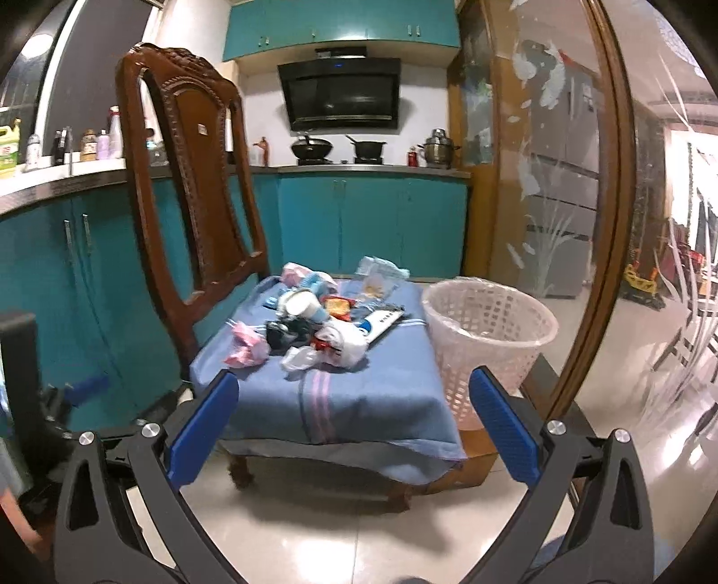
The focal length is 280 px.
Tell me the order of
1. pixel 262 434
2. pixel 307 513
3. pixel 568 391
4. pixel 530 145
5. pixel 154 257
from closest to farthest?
pixel 154 257, pixel 262 434, pixel 307 513, pixel 568 391, pixel 530 145

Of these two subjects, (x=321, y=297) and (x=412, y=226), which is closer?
(x=321, y=297)

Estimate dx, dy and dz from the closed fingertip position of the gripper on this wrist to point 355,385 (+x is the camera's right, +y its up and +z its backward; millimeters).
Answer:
(-1, -96, -247)

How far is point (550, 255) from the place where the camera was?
78.6 centimetres

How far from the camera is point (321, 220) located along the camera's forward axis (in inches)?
71.09

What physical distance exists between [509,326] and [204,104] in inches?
33.66

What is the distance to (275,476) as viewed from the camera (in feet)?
1.993

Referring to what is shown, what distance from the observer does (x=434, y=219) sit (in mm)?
1737

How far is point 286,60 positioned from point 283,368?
7.742 feet

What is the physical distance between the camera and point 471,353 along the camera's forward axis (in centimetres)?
40.4

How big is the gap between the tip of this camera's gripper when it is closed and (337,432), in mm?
295

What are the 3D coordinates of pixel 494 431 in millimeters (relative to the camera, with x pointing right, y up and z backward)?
(53, -53, -86)

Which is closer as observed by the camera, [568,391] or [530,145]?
[568,391]

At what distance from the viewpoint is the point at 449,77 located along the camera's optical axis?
1690mm

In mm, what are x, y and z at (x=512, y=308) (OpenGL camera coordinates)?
(363, -39, -564)

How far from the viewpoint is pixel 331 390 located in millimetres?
369

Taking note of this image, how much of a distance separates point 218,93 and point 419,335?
712 millimetres

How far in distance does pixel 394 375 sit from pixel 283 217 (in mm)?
1651

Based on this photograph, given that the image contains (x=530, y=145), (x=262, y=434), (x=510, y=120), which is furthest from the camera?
(x=510, y=120)

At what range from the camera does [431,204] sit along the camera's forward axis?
170.0cm

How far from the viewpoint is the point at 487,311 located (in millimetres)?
614

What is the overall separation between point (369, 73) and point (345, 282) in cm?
172.2

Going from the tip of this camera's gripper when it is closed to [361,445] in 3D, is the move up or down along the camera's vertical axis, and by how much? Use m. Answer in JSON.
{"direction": "down", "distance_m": 0.195}

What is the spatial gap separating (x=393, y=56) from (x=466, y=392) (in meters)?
2.356

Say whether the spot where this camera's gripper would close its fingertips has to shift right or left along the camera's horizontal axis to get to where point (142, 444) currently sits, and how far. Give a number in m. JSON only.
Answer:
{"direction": "left", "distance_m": 0.067}

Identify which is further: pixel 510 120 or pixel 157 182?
pixel 510 120

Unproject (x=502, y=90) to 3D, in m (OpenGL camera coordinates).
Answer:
(0.738, 1.007, -0.966)
